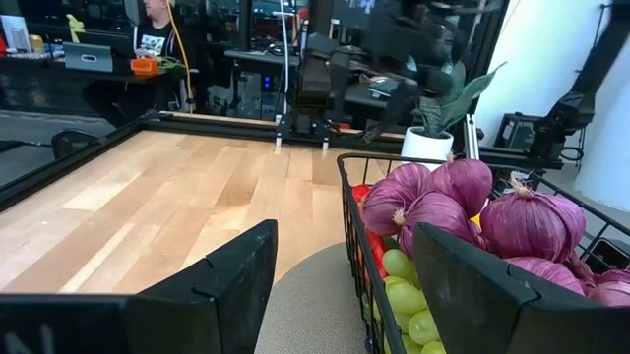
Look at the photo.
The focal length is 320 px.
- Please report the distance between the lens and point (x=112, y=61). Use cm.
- 226 cm
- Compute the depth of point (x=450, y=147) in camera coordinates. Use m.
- 0.76 m
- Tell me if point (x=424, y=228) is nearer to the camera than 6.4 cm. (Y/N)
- N
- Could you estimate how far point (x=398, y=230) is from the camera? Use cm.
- 26 cm
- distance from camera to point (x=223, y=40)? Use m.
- 3.14 m
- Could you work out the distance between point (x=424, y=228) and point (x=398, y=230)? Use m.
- 0.17 m
